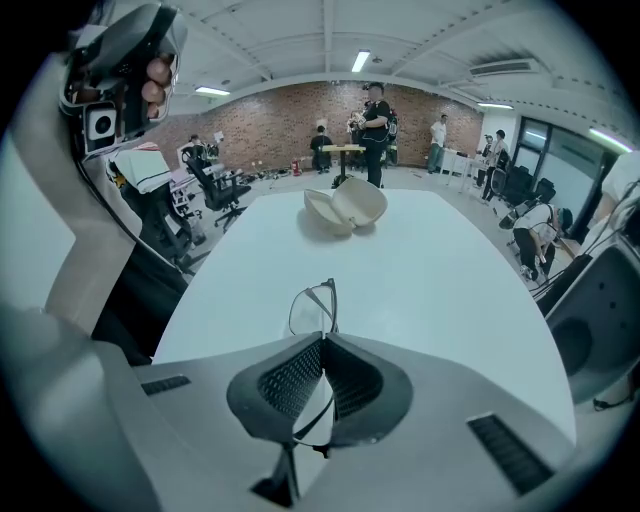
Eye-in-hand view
The distance between the lens and point <295, 253> is twenty-five centimetres.
The picture puts point <196, 311> at a depth of eighteen centimetres.
Checking point <181, 261> against point <300, 182>, the farther from the camera turns out to be point <300, 182>.
In this photo, of point <401, 236> and point <357, 188>, the one closer to the camera is point <401, 236>.
In this image, the depth of point <392, 225> is roughly twenty-nine centimetres.
